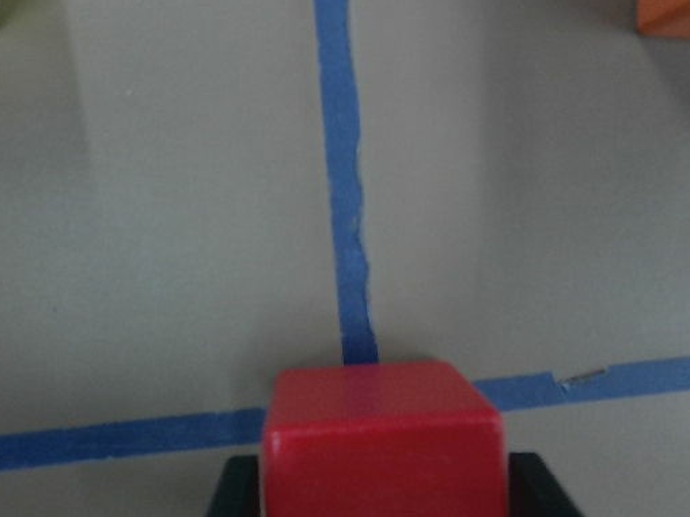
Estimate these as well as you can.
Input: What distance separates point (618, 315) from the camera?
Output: 18 cm.
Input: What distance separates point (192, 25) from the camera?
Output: 16 cm.
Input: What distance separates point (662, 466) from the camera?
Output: 19 cm.
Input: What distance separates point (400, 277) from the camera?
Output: 17 cm.
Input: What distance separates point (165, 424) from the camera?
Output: 17 cm.
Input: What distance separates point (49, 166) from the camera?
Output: 16 cm.
